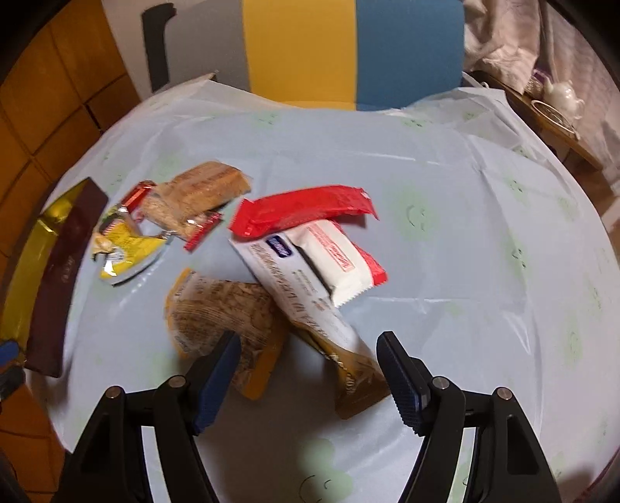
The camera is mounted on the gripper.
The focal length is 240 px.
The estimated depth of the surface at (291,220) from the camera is 19 cm.
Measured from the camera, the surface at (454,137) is 26 cm away.
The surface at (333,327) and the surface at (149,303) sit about 16 cm from each other.
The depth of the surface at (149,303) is 18 cm.
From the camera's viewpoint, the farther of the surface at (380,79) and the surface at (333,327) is the surface at (380,79).
